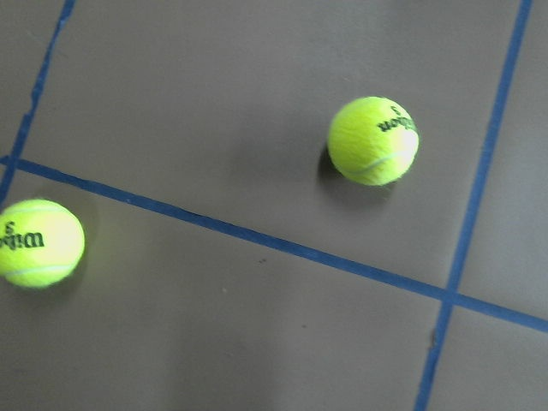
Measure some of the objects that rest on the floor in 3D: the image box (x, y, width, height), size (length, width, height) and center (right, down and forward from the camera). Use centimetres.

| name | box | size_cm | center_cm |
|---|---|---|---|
| yellow tennis ball | [328, 97, 91, 89] | [6.5, 6.2, 6.4] | [7.4, -4.6, 31.5] |

